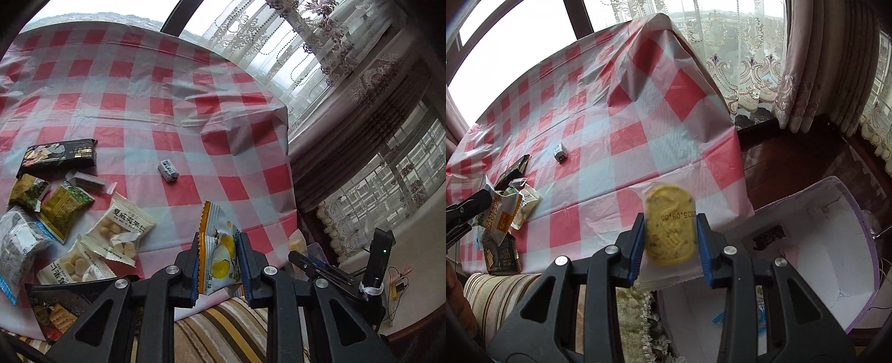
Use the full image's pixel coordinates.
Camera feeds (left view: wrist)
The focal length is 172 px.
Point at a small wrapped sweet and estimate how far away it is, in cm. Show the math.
Pixel: (167, 170)
Edge pixels: (161, 160), (174, 181)
Span in the image = sqrt((174 - 161)^2 + (181 - 160)^2) = 25 px
Physical span ≈ 3.8 cm
Distance = focal length * physical span / span in the image = 172 * 3.8 / 25 = 26.1 cm
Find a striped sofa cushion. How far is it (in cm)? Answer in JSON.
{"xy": [231, 330], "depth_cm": 13.6}
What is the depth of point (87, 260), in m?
0.126
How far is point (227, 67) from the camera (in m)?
0.433
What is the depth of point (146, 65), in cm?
32.1
